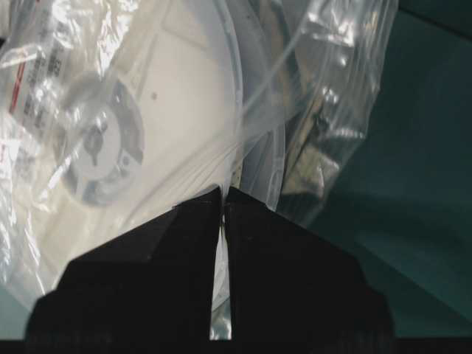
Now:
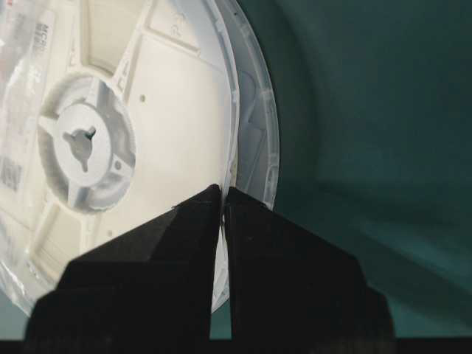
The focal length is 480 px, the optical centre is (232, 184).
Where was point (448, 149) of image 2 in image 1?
out of view
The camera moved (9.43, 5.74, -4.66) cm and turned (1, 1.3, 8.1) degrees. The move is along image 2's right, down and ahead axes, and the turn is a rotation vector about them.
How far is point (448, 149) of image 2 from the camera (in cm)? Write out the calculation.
Match in image 1: out of view, so can't triangulate
Depth by eye: about 13.0 cm
